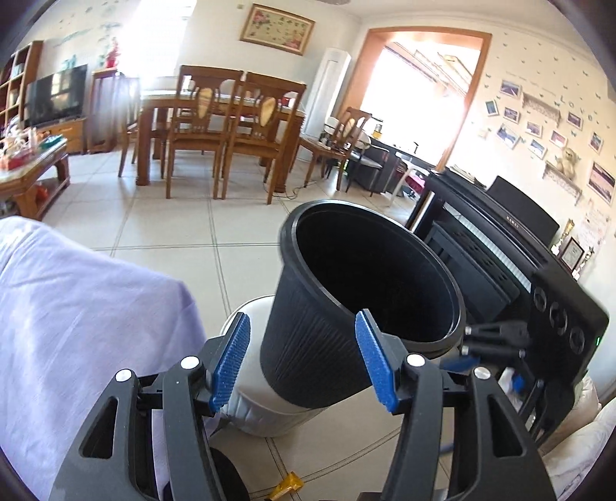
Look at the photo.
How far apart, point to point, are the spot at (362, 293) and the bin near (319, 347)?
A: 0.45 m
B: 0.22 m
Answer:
B
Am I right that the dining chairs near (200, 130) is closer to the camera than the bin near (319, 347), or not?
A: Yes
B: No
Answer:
B
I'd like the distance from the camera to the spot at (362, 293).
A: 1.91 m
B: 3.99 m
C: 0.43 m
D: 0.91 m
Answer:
C
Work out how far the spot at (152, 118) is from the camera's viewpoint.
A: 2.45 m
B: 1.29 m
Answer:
B
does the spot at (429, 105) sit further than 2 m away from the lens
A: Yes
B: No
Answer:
A
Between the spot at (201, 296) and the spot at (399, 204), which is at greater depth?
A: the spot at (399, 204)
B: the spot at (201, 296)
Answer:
A
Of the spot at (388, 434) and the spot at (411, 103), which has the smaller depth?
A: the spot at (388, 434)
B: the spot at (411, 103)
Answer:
A
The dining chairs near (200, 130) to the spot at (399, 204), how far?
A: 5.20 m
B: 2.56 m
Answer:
B
